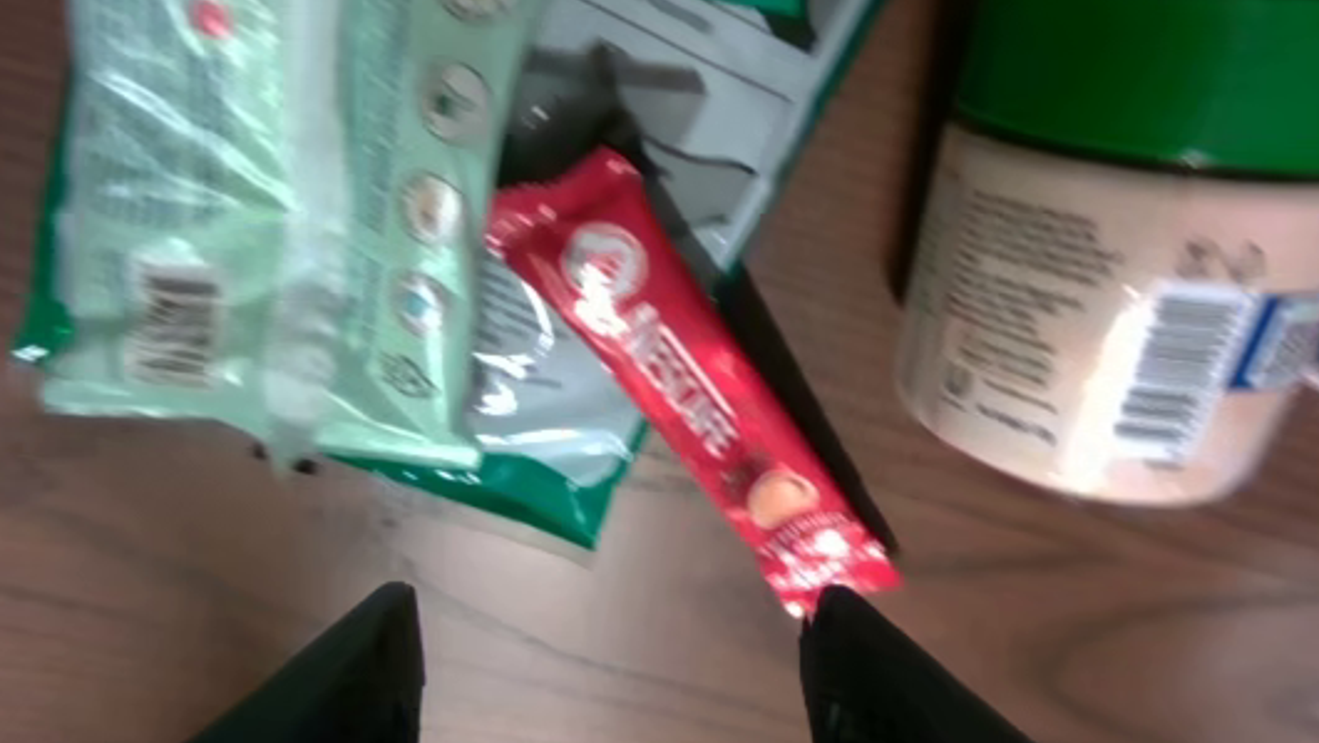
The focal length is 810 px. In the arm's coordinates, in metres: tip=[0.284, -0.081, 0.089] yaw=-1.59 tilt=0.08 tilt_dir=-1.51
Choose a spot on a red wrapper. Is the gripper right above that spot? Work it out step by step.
Red wrapper: pixel (577, 234)
Spot straight below the gripper: (573, 340)
Offset right in the picture ≈ 0.002 m
Offset up in the picture ≈ 0.024 m
Picture right, in the arm's axes = (cos(yaw), sin(yaw)) = (cos(-1.59), sin(-1.59)) = (-0.019, -1.000)
Picture up, in the arm's axes = (-sin(yaw), cos(yaw)) = (1.000, -0.019)
Move = offset right × picture right + offset up × picture up = 0.002 × (-0.019, -1.000) + 0.024 × (1.000, -0.019) = (0.024, -0.002) m
New position = tip + move = (0.284, -0.081) + (0.024, -0.002) = (0.308, -0.083) m
Length of the move = √(0.024² + (-0.002)²) = 0.024 m
Lined up (within 0.02 m)? 0.024 ≥ 0.02, so no
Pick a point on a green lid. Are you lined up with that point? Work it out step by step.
Green lid: pixel (1223, 80)
Spot straight below the gripper: (573, 340)
Offset right in the picture ≈ 0.092 m
Offset up in the picture ≈ 0.057 m
Picture right, in the arm's axes = (cos(yaw), sin(yaw)) = (cos(-1.59), sin(-1.59)) = (-0.019, -1.000)
Picture up, in the arm's axes = (-sin(yaw), cos(yaw)) = (1.000, -0.019)
Move = offset right × picture right + offset up × picture up = 0.092 × (-0.019, -1.000) + 0.057 × (1.000, -0.019) = (0.055, -0.093) m
New position = tip + move = (0.284, -0.081) + (0.055, -0.093) = (0.339, -0.174) m
Length of the move = √(0.055² + (-0.093)²) = 0.108 m
Lined up (within 0.02 m)? 0.108 ≥ 0.02, so no
